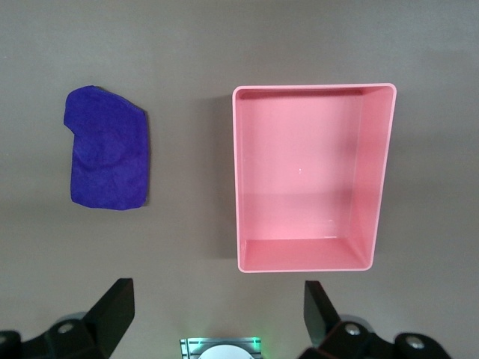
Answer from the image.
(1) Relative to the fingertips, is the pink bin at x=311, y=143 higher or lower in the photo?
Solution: Higher
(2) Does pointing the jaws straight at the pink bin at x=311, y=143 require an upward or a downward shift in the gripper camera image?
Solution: Up
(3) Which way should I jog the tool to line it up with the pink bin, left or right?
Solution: Right
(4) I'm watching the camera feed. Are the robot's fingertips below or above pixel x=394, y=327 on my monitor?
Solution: Above
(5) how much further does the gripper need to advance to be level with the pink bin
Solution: 0.392 m
